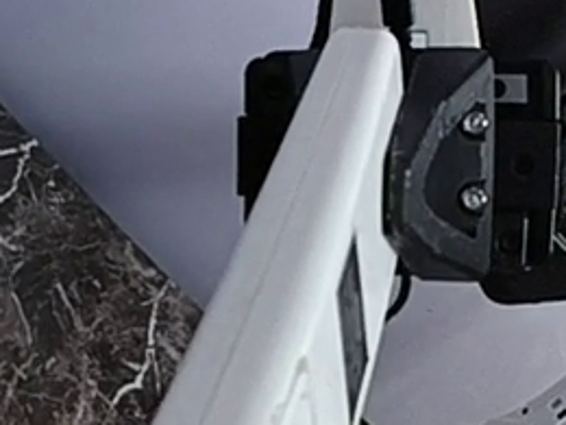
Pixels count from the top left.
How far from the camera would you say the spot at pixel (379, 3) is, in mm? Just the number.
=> 224
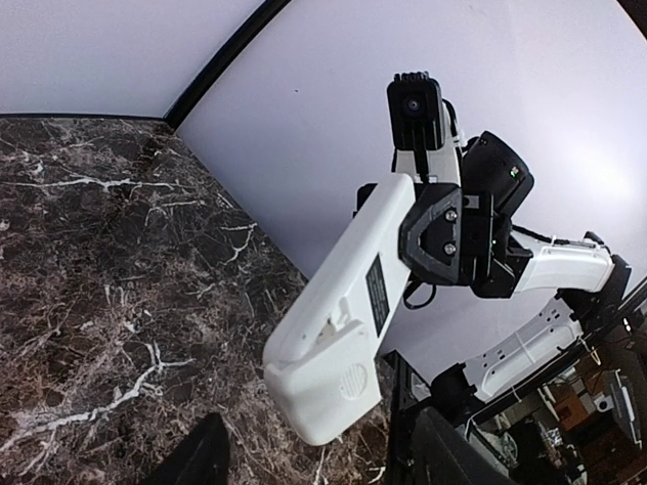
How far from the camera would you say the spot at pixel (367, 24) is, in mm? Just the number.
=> 602
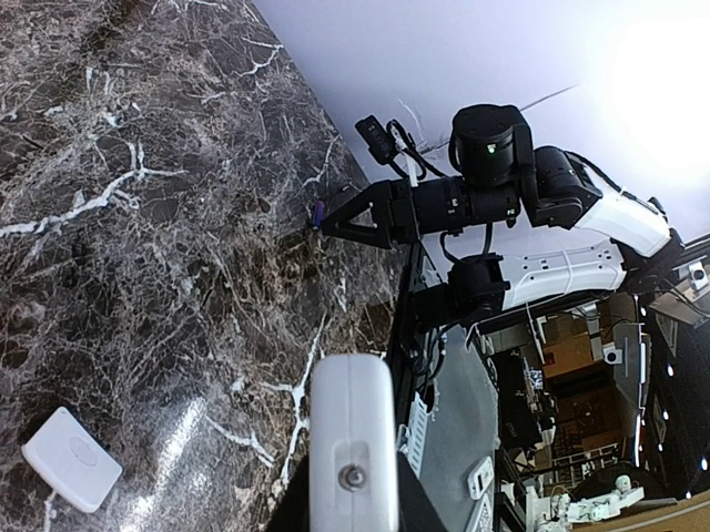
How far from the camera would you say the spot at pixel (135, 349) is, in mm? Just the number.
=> 201
